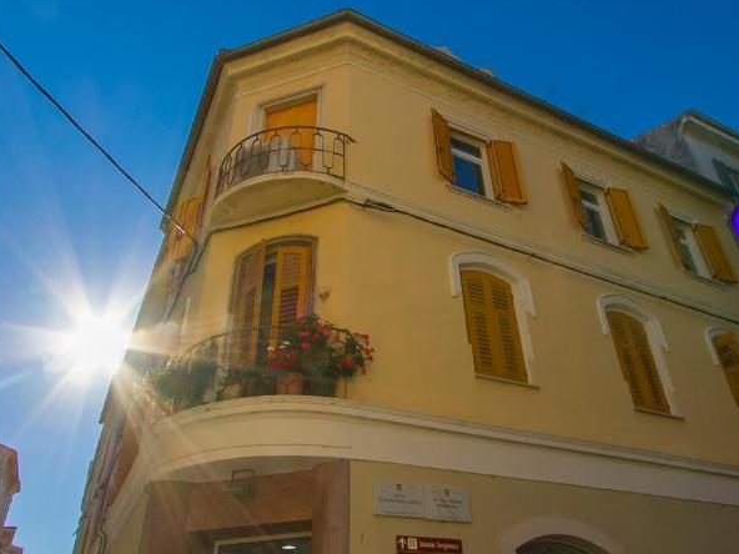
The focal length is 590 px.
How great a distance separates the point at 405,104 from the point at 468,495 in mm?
6779

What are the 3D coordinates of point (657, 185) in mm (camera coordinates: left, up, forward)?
(-6639, 2120, 13362)

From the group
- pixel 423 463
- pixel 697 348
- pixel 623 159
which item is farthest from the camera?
pixel 623 159

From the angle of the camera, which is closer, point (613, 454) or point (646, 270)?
point (613, 454)

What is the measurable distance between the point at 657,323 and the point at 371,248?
18.6 ft

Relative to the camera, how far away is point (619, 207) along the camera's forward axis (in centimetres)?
1194

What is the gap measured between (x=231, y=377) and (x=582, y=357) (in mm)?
5233

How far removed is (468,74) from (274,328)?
23.0 ft

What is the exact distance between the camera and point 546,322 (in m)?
9.00

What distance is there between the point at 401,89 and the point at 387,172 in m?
2.26

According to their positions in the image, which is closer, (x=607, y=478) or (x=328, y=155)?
(x=607, y=478)

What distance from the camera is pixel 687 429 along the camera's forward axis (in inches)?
359

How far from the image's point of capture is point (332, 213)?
27.9 ft

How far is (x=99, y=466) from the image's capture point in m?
17.5

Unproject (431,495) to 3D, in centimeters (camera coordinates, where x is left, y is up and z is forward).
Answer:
(-70, -243, 653)

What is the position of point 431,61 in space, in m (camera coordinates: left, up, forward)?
(-1.20, 4.10, 11.24)

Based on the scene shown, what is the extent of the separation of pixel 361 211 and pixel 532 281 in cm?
304

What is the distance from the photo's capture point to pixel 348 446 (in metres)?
6.47

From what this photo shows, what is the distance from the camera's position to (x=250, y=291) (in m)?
8.37

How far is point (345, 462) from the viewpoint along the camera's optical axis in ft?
20.9

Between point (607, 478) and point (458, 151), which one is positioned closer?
point (607, 478)

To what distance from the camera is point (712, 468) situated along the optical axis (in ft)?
28.5

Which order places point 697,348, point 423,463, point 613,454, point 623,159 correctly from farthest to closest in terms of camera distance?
point 623,159 > point 697,348 > point 613,454 > point 423,463
